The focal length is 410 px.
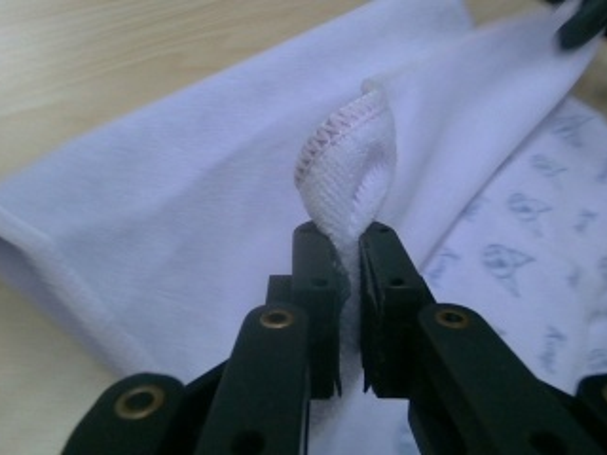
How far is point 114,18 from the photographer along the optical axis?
0.806 feet

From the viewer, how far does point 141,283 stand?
16.0 centimetres

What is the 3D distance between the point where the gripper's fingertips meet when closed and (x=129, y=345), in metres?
0.079

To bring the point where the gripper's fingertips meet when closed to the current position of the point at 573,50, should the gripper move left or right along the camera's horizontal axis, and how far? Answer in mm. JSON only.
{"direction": "right", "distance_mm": 174}

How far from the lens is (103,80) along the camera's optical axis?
0.704ft

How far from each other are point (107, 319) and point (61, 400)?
0.094ft

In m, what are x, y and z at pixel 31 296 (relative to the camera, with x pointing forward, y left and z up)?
(0.147, 0.098, -0.025)

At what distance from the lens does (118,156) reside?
183mm

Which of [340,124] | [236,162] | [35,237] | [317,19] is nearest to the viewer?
[340,124]

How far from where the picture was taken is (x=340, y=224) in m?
0.103

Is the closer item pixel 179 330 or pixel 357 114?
pixel 357 114

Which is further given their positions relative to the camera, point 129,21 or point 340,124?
point 129,21

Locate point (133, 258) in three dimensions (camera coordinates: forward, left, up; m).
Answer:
(0.164, 0.068, -0.012)

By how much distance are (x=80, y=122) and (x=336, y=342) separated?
0.580ft

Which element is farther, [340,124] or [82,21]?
[82,21]

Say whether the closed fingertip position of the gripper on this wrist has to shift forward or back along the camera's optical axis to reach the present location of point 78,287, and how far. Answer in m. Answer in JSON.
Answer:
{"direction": "forward", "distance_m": 0.030}

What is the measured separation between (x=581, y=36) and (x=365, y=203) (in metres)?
0.254

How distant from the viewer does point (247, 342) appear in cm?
6.5

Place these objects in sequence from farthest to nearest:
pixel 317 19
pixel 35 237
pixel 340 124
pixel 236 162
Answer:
1. pixel 317 19
2. pixel 236 162
3. pixel 35 237
4. pixel 340 124

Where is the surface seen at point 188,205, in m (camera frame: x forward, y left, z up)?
(0.184, 0.051, 0.010)

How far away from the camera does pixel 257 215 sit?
196 mm

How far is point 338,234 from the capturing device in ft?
0.338

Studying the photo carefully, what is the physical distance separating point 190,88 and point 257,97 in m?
0.037

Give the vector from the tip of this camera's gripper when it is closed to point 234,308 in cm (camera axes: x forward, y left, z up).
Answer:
(5.6, 3.8, -2.6)

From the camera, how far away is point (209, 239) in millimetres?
181

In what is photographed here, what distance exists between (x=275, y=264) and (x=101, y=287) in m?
0.072

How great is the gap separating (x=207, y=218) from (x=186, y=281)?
31 millimetres
